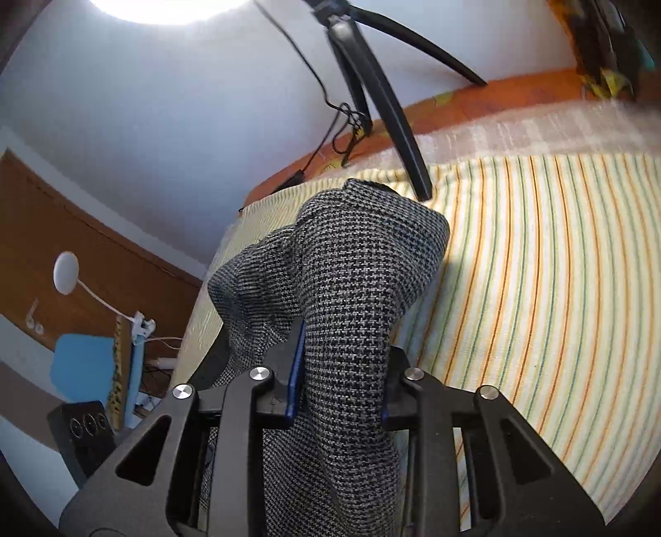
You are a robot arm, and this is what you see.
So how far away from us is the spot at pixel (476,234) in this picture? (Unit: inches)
4.6
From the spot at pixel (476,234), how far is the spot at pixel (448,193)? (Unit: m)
0.037
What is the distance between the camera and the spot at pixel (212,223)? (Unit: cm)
79.7
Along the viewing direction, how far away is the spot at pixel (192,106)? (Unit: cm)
31.9
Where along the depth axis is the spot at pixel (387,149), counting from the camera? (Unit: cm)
21.4
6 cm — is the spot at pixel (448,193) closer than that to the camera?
No
